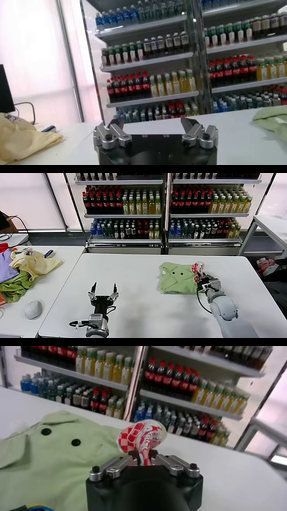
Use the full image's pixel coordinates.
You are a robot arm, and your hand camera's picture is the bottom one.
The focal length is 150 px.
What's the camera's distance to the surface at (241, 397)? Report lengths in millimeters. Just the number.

1182

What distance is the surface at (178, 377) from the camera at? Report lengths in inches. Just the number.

45.2

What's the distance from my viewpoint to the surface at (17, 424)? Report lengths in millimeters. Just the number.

300

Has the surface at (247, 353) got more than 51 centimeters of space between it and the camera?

yes

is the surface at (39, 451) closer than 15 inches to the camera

yes

